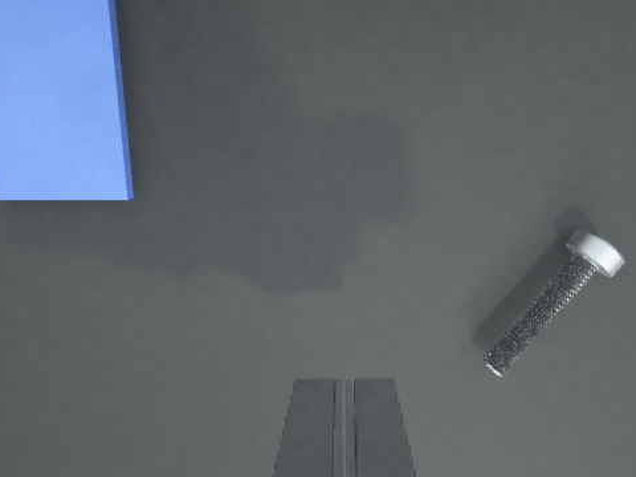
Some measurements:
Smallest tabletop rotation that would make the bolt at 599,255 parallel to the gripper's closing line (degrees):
51
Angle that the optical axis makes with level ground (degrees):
76
